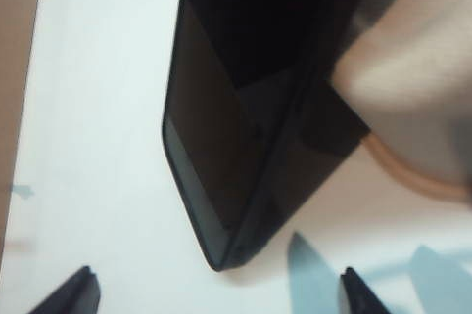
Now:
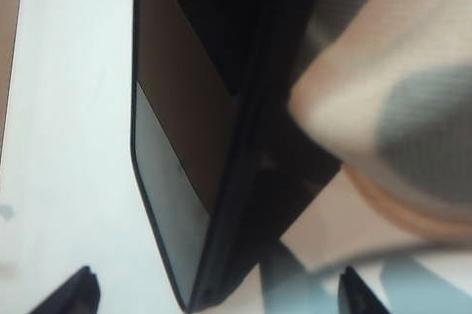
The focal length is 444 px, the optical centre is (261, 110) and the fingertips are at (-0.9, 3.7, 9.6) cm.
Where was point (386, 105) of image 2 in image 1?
[418, 73]
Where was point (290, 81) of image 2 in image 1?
[335, 57]
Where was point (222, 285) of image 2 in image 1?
[253, 242]
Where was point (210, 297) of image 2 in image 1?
[241, 252]
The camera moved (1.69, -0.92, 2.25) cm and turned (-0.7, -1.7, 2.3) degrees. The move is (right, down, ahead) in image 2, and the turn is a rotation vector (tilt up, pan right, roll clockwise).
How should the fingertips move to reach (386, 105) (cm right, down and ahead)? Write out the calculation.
In image 1: (418, 73)
Lens distortion: small
Corrected for the turn = (418, 73) rotated by (0.7, 1.7, -2.3) degrees = (431, 60)
Shift in x = 431 - 386 = 45 px
Pixels from centre = 431 - 261 = 170 px
Depth = (focal length * move right - pixels from centre * move ahead) / shift = (444 * 1.69 - 170 * 2.25) / 45 = (750.36 - 382.5) / 45 = 367.86 / 45 = 8.2 cm
Right of the camera = (x - centre x) * depth / focal length = (386 - 261) * 8.2 / 444 = 2.3 cm
Down from the camera = (y - centre y) * depth / focal length = (105 - 110) * 8.2 / 444 = -0.1 cm
Offset = (right, down, depth) - fingertips = (2.3, -0.1, 8.2) - (-0.9, 3.7, 9.6) = (3.2, -3.8, -1.4) cm
Between the fingers? no
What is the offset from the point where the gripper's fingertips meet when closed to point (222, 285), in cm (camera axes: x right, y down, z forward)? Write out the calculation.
In image 1: (253, 242)
Lens distortion: small
Corrected for the turn = (253, 242) rotated by (0.7, 1.7, -2.3) degrees = (271, 236)
Shift in x = 271 - 222 = 49 px
Pixels from centre = 271 - 261 = 10 px
Depth = (focal length * move right - pixels from centre * move ahead) / shift = (444 * 1.69 - 10 * 2.25) / 49 = (750.36 - 22.5) / 49 = 727.86 / 49 = 14.9 cm
Right of the camera = (x - centre x) * depth / focal length = (222 - 261) * 14.9 / 444 = -1.3 cm
Down from the camera = (y - centre y) * depth / focal length = (285 - 110) * 14.9 / 444 = 5.9 cm
Offset = (right, down, depth) - fingertips = (-1.3, 5.9, 14.9) - (-0.9, 3.7, 9.6) = (-0.4, 2.2, 5.3) cm
Between the fingers? no
